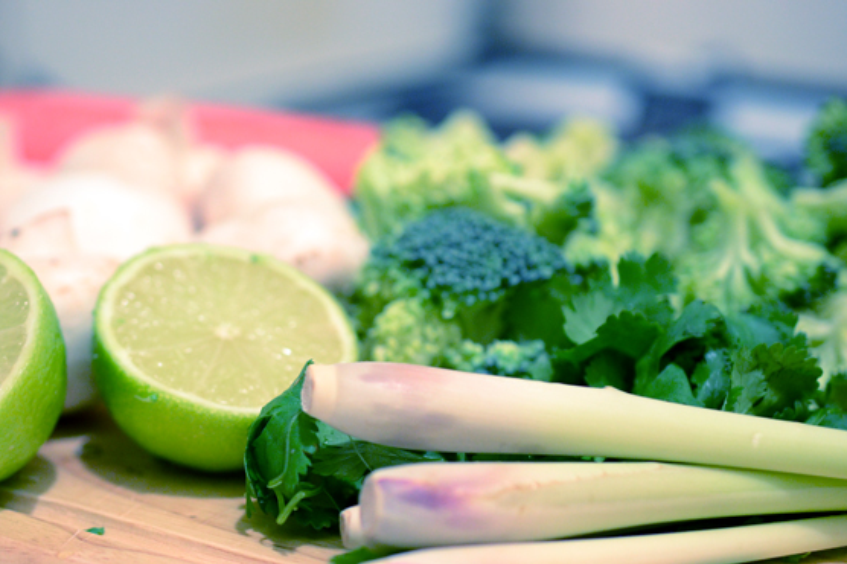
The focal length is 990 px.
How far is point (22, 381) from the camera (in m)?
0.163
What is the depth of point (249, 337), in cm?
18.5
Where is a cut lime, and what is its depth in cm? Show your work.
Location: (209, 345)
Edge pixels: (102, 390), (331, 296)
Apparent size = √((331 - 102)² + (390 - 296)²) = 248 px
Actual size ≈ 4.6 cm
Distance = focal length × actual size / apparent size = 990 × 4.6 / 248 = 18.4 cm
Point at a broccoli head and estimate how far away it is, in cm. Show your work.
Location: (454, 293)
Edge pixels: (351, 307), (565, 273)
Apparent size = √((565 - 351)² + (307 - 273)²) = 217 px
Actual size ≈ 4.4 cm
Distance = focal length × actual size / apparent size = 990 × 4.4 / 217 = 20.1 cm
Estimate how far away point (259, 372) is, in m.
0.182
